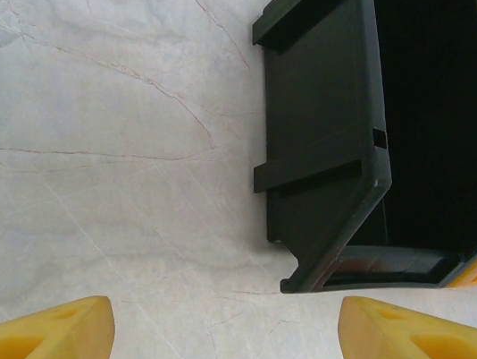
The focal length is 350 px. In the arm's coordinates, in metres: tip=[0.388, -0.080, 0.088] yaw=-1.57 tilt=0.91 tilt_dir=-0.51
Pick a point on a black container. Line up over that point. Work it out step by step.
Black container: at (386, 173)
Where the gripper would land: (140, 308)
Offset right in the image ≈ 0.059 m
Offset up in the image ≈ 0.046 m
Image right, in the arm's axes = (cos(yaw), sin(yaw)) = (cos(-1.57), sin(-1.57)) = (0.001, -1.000)
Image up, in the arm's axes = (-sin(yaw), cos(yaw)) = (1.000, 0.001)
Move = offset right × image right + offset up × image up = 0.059 × (0.001, -1.000) + 0.046 × (1.000, 0.001) = (0.046, -0.059) m
New position = tip + move = (0.388, -0.080) + (0.046, -0.059) = (0.434, -0.139) m
Distance to move = √(0.046² + (-0.059)²) = 0.075 m
Lined up before the move (within 0.02 m)? 0.075 ≥ 0.02, so no
